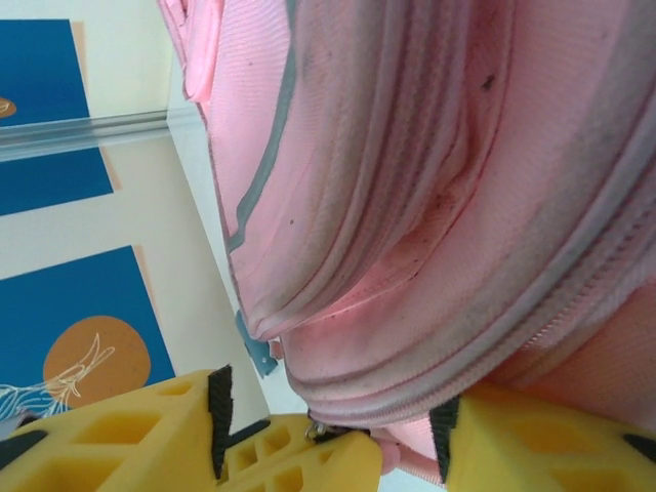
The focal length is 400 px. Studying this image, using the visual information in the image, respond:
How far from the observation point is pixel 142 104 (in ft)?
2.420

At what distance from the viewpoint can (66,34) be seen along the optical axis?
21.20 inches

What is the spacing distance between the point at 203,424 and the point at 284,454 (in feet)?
0.244

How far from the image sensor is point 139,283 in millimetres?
737

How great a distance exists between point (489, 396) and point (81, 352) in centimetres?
76.2

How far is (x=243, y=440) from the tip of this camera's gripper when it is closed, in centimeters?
7.8

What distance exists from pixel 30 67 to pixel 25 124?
0.511ft

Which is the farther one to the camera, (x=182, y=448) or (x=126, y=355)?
(x=126, y=355)

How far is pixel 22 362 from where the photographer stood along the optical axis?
641mm

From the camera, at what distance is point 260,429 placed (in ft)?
0.508

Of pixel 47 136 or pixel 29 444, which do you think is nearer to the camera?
pixel 29 444

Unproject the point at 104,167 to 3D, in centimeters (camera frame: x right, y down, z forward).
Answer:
(-42.1, -14.9, 75.9)

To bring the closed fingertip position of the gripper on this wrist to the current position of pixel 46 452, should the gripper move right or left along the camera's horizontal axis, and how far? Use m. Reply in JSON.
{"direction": "left", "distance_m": 0.042}

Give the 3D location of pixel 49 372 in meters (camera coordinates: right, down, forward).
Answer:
(-0.452, 0.207, 0.653)

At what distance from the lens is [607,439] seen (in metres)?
0.062

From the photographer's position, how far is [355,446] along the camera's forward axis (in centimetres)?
13.3

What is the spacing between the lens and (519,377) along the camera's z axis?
0.082m

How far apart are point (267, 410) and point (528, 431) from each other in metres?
0.770

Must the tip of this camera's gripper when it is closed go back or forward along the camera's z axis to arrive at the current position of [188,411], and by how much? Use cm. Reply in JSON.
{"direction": "back", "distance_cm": 2.4}

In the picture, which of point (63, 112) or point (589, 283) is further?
point (63, 112)

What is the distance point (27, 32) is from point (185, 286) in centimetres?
44.8

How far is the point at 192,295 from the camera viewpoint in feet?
2.518

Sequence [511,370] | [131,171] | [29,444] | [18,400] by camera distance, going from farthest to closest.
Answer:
[131,171], [18,400], [511,370], [29,444]

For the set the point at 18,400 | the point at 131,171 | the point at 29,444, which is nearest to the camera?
the point at 29,444

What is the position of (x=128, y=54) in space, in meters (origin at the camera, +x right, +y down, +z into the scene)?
(-0.302, -0.292, 0.609)

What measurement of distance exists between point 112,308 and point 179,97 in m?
0.384

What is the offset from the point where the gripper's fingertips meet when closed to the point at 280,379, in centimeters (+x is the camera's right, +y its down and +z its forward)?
(-7.1, 16.9, 51.5)
